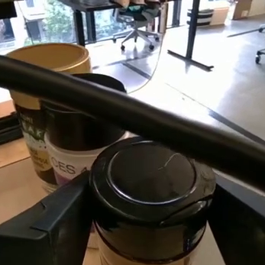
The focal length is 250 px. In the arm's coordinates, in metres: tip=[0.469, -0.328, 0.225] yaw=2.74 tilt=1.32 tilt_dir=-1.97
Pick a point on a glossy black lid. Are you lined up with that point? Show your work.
Glossy black lid: at (150, 183)
Going straight down, the gripper lands at: (149, 180)
Error right in the picture: about -0.002 m
Error up in the picture: about -0.018 m
Picture right, in the arm's axes = (cos(yaw), sin(yaw)) = (cos(2.74), sin(2.74)) = (-0.920, 0.391)
Picture up, in the arm's axes = (-sin(yaw), cos(yaw)) = (-0.391, -0.920)
Move = error right * picture right + error up * picture up = -0.002 * (-0.920, 0.391) + (-0.018) * (-0.391, -0.920) = (0.009, 0.016) m
Target = tip + move = (0.469, -0.328) + (0.009, 0.016) = (0.478, -0.312) m
Length of the move = sqrt(0.009^2 + 0.016^2) = 0.018 m
Lined up (within 0.02 m)? 0.018 < 0.02, so yes
